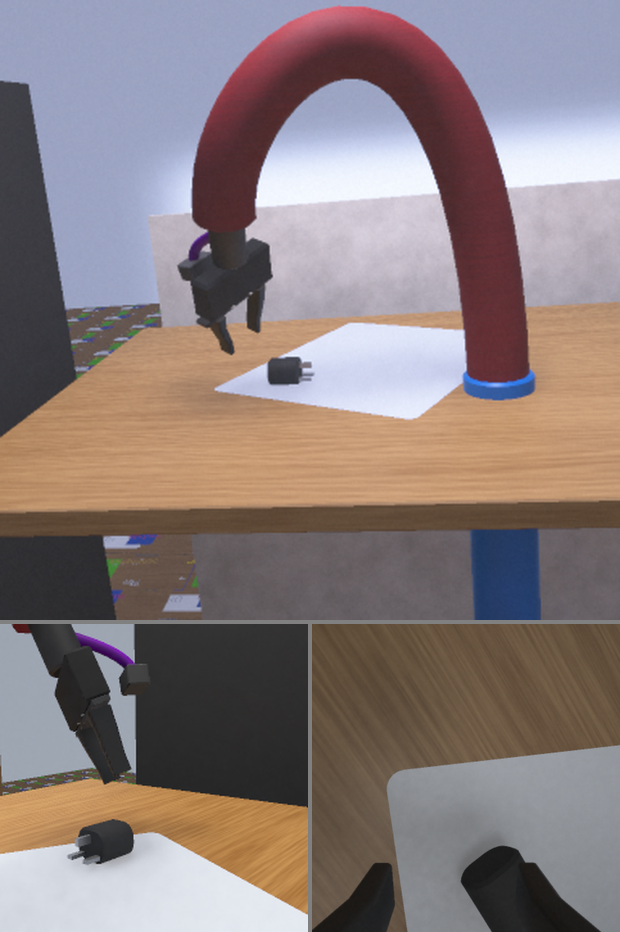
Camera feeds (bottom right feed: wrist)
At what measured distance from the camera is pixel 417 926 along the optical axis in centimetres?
15.9

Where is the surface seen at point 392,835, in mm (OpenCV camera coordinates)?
(-47, 37, 159)

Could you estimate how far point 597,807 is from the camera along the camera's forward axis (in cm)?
22.2

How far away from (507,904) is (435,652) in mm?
170

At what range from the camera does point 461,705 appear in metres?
0.184

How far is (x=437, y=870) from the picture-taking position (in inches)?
6.57

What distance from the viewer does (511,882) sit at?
0.147m

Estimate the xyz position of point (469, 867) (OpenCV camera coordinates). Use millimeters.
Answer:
(2, 60, 169)

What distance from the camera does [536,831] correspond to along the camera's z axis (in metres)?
0.198

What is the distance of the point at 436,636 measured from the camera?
0.182 m

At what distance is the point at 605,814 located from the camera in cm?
22.4

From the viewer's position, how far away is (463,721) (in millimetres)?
184

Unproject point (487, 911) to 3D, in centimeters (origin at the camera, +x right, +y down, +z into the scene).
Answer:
(1.2, 7.8, 14.7)
